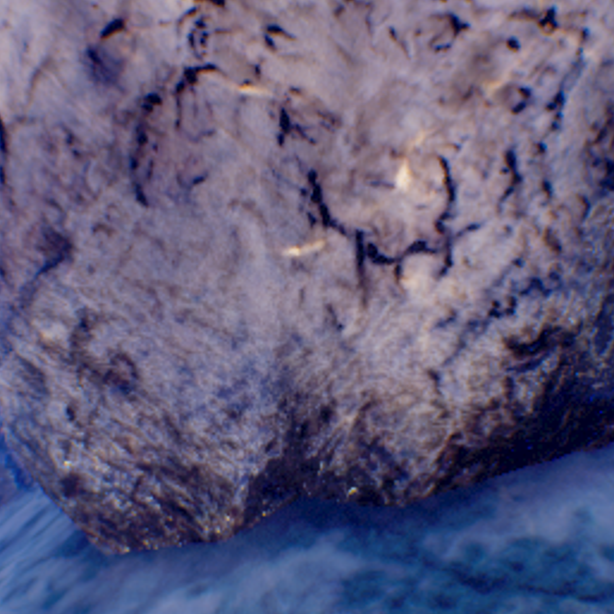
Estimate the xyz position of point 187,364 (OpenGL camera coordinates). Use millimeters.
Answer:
(-473, -234, -2966)

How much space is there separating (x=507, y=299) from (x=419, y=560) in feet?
3.18

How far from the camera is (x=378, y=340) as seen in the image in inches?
110

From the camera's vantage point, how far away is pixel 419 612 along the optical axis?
250 cm

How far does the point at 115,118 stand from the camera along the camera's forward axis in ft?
9.67

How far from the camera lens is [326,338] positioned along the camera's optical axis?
9.30 ft

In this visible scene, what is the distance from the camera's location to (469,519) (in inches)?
111

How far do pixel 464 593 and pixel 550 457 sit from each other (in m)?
0.72

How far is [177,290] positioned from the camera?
297 cm

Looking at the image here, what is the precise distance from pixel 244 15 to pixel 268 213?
28.8 inches

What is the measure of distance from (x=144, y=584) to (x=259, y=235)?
4.69 ft

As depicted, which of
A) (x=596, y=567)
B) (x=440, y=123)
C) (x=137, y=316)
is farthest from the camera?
(x=137, y=316)

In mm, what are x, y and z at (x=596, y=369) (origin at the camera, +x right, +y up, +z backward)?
(1060, -241, -2866)

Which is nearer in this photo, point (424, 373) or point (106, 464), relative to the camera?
point (424, 373)

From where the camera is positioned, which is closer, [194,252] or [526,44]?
[526,44]

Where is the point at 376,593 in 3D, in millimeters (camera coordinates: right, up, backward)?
(237, -1005, -2610)

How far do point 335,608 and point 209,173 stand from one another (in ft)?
5.38

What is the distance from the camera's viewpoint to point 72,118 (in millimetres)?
3005

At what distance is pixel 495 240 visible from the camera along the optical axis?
8.83ft

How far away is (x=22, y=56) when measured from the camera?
3074 mm

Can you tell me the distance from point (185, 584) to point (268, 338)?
996mm

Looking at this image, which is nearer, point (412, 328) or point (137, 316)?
point (412, 328)

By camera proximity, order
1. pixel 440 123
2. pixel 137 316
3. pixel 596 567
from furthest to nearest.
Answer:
pixel 137 316
pixel 440 123
pixel 596 567
